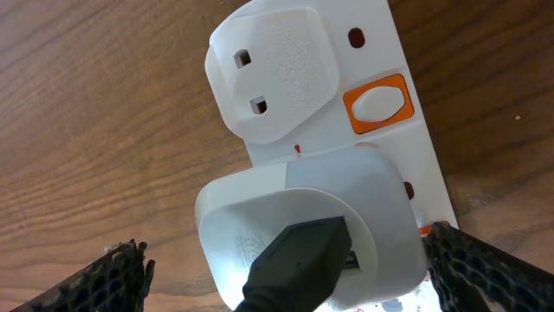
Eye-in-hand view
1. For the point at (70, 113) and the point at (312, 270), whose distance to the camera is larger?
the point at (70, 113)
2. Camera distance of the point at (434, 74) in cm?
around 10.7 cm
3. How far does the point at (280, 174) lie from the point of view of this shot in cm?
around 7.9 cm
4. depth of the point at (242, 49)
[cm]
around 10.2 cm
5. Tell me the distance between the point at (242, 49) and the point at (434, 74). [cm]
around 7.3 cm
6. The point at (312, 270) and the point at (130, 213): distance in cm?
around 16.4 cm
